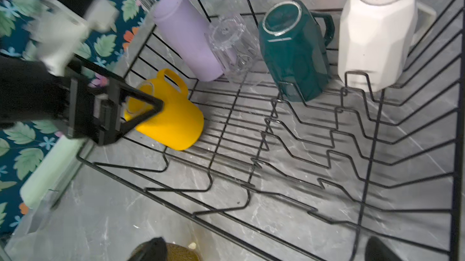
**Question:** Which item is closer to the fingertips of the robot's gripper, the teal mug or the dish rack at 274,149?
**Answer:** The teal mug

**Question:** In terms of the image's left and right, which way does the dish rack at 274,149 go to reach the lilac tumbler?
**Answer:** Left

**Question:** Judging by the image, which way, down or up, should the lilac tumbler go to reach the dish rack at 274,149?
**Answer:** Down

